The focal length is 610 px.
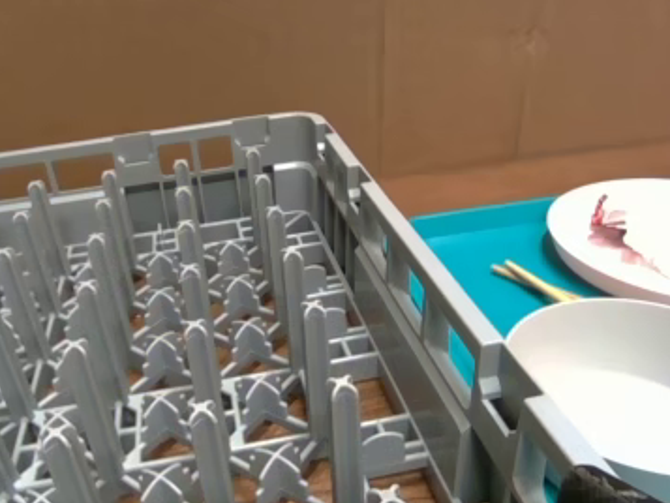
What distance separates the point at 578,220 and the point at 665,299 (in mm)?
110

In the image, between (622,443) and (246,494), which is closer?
(246,494)

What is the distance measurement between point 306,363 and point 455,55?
401mm

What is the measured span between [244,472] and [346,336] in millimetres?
114

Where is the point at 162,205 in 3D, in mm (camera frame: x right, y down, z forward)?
(-144, -38, 496)

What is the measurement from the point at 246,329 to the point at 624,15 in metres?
0.485

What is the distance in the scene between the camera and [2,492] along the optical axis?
0.270 m

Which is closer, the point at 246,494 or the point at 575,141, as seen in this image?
the point at 246,494

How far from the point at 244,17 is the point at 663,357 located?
0.412 m

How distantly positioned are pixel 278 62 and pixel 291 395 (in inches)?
13.30

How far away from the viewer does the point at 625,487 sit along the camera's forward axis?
0.086 m

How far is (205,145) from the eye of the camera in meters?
0.487

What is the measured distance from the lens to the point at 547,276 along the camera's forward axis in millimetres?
449

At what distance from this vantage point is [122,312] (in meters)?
0.370

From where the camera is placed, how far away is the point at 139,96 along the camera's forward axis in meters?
0.549

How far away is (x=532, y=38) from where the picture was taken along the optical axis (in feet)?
1.964

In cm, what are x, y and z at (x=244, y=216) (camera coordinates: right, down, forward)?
(-7.8, -2.9, 51.7)

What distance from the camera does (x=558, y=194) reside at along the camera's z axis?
58.3 cm

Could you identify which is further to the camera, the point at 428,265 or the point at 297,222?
the point at 297,222

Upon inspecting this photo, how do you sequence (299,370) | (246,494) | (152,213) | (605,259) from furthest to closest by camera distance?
(152,213), (605,259), (299,370), (246,494)

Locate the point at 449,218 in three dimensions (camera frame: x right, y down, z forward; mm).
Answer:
(91, -26, 513)

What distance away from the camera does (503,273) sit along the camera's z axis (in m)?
0.449

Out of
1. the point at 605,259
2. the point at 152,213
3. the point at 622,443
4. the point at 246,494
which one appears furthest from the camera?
the point at 152,213
